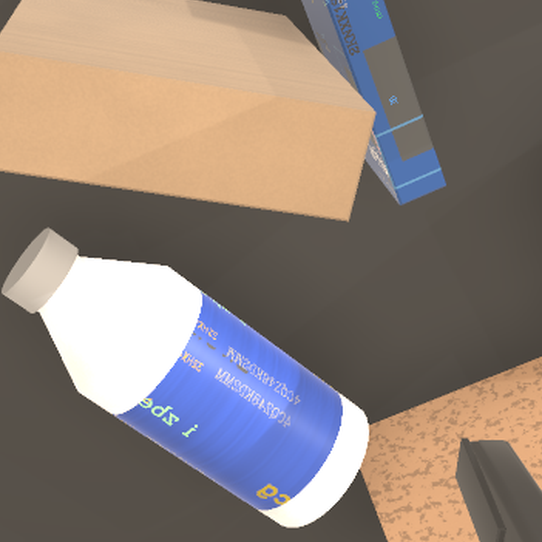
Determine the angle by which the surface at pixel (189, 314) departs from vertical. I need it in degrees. about 29°
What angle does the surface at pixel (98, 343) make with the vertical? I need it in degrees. about 61°
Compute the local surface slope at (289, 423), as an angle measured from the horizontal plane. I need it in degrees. about 35°
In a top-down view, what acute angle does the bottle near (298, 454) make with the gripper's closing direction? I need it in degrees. about 40°
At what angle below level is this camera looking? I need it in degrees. about 65°
